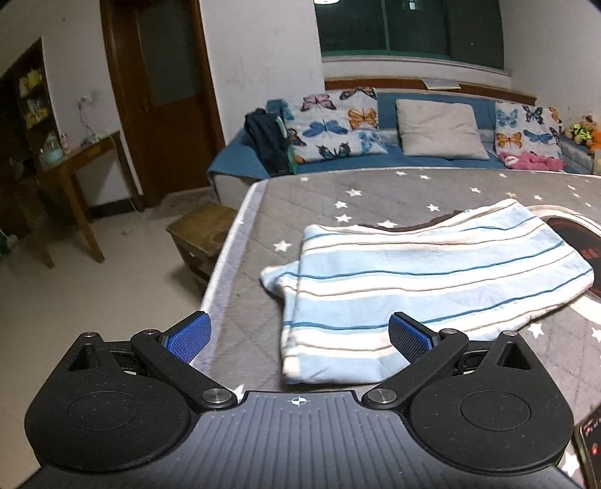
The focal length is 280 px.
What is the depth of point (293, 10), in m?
1.43
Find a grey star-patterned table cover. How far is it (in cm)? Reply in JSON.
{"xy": [240, 354], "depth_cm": 25.3}
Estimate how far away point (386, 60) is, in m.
2.03
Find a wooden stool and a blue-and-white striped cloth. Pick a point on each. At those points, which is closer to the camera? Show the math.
Wooden stool: at (199, 235), depth: about 98.3 cm
Blue-and-white striped cloth: at (487, 270), depth: about 27.5 cm
Comparison: 27.5 < 98.3
Answer: blue-and-white striped cloth
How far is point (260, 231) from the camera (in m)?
0.44
